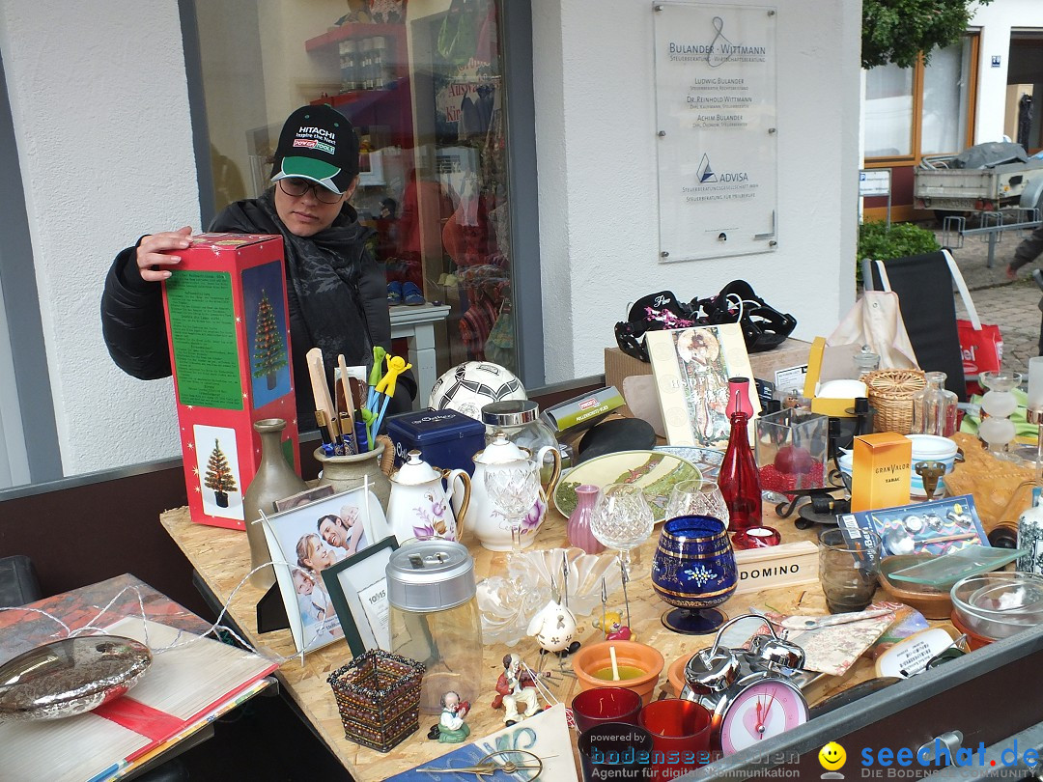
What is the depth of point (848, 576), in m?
1.517
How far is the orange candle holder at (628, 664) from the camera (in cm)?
133.2
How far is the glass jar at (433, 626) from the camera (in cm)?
134.0
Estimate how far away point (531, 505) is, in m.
1.806
